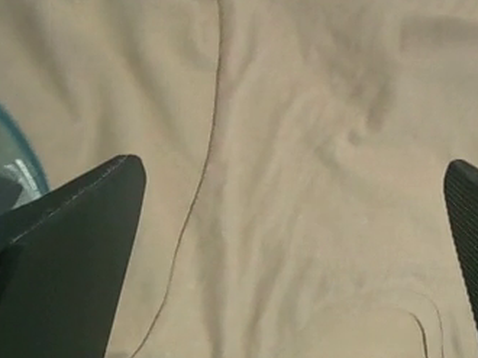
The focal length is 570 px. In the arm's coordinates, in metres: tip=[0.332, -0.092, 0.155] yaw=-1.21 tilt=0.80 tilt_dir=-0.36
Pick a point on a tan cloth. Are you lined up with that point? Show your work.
Tan cloth: at (97, 55)
Spot straight below the gripper: (122, 63)
Error right in the image ≈ -0.010 m
Error up in the image ≈ 0.005 m
Image right, in the arm's axes = (cos(yaw), sin(yaw)) = (cos(-1.21), sin(-1.21)) = (0.353, -0.936)
Image up, in the arm's axes = (-sin(yaw), cos(yaw)) = (0.936, 0.353)
Move = error right * image right + error up * image up = -0.010 * (0.353, -0.936) + 0.005 * (0.936, 0.353) = (0.001, 0.011) m
Goal = tip + move = (0.332, -0.092) + (0.001, 0.011) = (0.333, -0.081) m
Length of the move = sqrt(0.001^2 + 0.011^2) = 0.011 m
Lined up (within 0.02 m)? 0.011 < 0.02, so yes
